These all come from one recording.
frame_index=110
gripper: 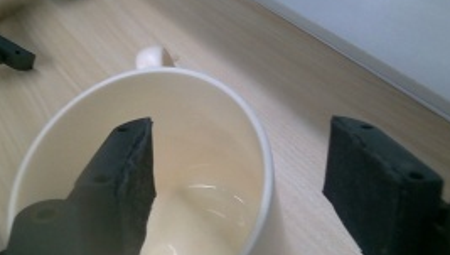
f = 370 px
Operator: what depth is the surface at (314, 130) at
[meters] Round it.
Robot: ~0.21 m
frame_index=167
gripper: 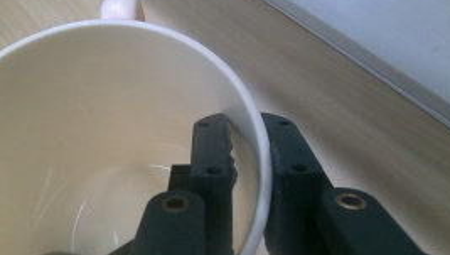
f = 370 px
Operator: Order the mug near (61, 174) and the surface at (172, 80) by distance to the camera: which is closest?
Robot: The surface at (172, 80)
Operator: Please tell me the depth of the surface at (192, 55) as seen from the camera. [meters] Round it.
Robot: ~0.11 m
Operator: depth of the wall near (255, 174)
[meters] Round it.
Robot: ~0.09 m
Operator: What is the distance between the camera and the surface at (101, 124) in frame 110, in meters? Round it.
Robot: ~0.14 m
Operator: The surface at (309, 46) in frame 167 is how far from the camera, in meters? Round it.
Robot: ~0.21 m
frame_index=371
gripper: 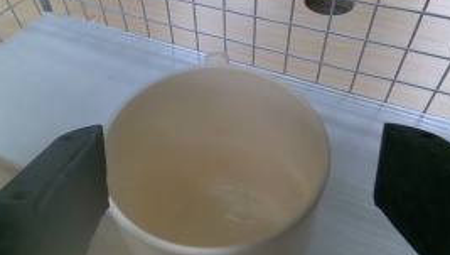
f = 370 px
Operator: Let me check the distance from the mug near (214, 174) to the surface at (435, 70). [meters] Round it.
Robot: ~0.22 m
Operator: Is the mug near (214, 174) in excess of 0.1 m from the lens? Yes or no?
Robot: Yes
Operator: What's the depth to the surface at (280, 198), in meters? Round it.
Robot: ~0.20 m
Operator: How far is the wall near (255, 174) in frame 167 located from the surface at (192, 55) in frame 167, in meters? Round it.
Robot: ~0.04 m
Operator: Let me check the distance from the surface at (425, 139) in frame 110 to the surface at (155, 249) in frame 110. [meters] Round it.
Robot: ~0.15 m
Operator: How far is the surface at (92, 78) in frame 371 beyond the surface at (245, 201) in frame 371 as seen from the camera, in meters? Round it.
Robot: ~0.09 m
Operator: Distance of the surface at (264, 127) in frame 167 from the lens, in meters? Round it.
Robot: ~0.09 m
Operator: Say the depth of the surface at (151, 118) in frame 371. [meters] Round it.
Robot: ~0.16 m
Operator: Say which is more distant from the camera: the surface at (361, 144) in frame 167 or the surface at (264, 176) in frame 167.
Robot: The surface at (361, 144) in frame 167
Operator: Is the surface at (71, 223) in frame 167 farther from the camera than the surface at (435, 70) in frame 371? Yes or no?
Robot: No
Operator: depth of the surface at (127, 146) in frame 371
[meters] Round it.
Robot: ~0.15 m
